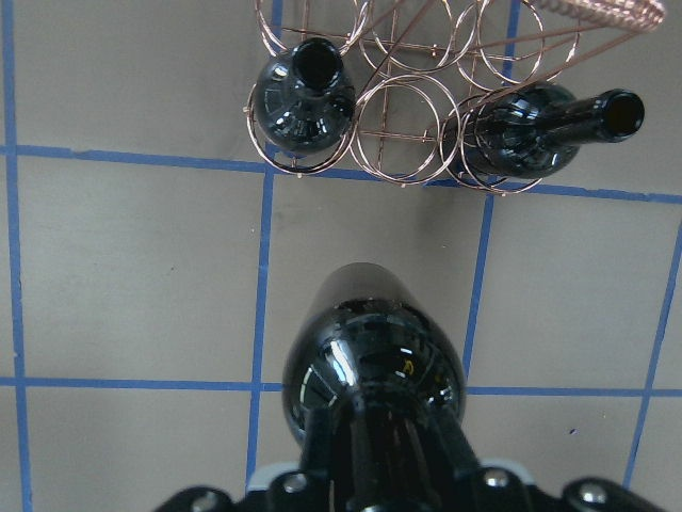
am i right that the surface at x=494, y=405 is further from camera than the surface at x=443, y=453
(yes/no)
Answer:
Yes
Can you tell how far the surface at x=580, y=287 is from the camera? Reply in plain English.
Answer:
It's 57 cm away.
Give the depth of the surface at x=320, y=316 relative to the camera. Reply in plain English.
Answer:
20 cm from the camera.
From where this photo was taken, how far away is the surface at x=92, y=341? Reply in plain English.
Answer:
The surface at x=92, y=341 sits about 52 cm away.
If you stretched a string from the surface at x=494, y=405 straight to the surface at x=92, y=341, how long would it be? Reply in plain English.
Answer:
Somewhere around 46 cm.
